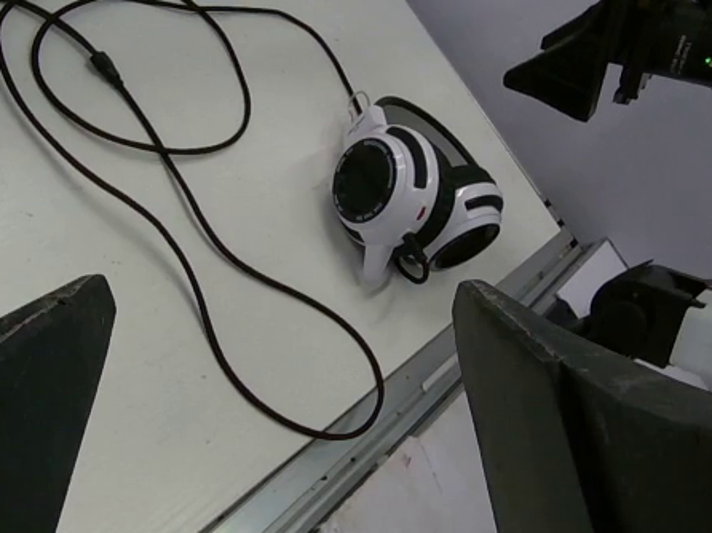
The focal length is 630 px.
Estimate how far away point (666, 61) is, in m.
0.45
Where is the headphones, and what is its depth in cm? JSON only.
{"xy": [422, 208], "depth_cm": 45.5}
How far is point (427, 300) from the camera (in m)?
0.54
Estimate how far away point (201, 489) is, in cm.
34.3
